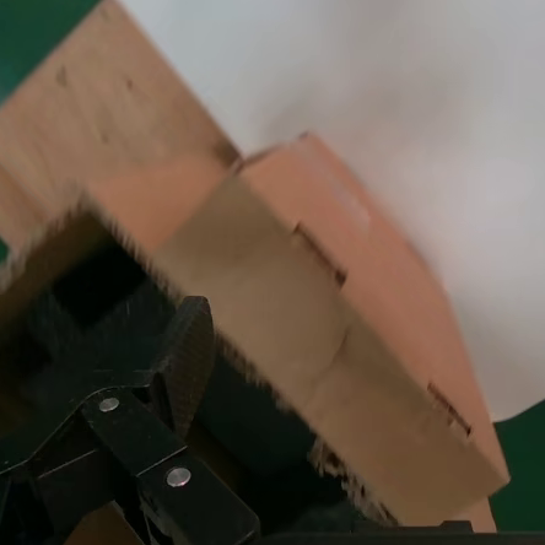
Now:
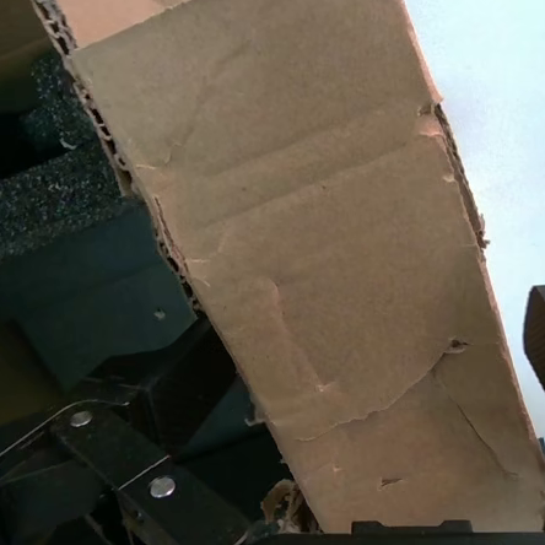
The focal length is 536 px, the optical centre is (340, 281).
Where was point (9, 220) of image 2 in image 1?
[140, 318]
